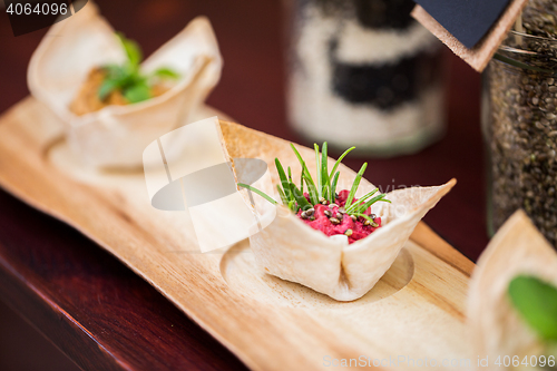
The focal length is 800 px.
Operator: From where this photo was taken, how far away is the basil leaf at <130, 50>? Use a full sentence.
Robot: The basil leaf at <130, 50> appears at a camera distance of 14.7in.
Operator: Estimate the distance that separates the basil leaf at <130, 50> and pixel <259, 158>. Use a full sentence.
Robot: Measured in 3D, the distance from the basil leaf at <130, 50> to pixel <259, 158> is 4.7in.
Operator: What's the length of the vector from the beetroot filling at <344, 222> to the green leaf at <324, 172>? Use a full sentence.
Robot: Measured in 3D, the distance from the beetroot filling at <344, 222> to the green leaf at <324, 172> is 0.8in.
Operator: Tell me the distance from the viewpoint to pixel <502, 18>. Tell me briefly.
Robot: Pixel <502, 18> lies at roughly 9.5in from the camera.
